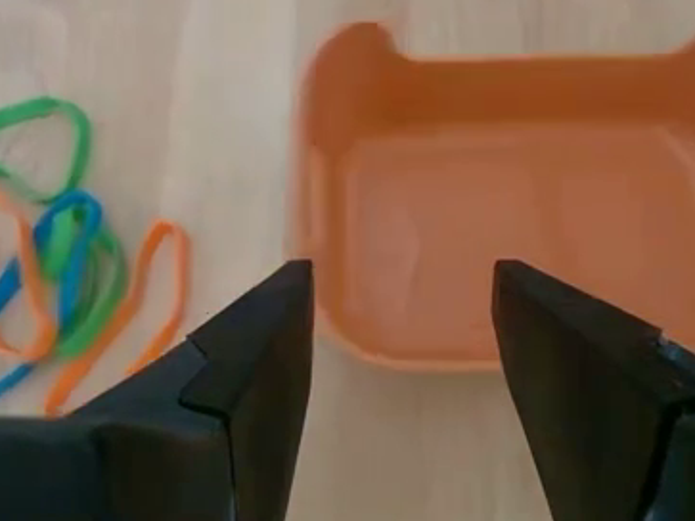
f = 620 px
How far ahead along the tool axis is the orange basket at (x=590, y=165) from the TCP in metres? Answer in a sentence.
That'd be 0.118 m.
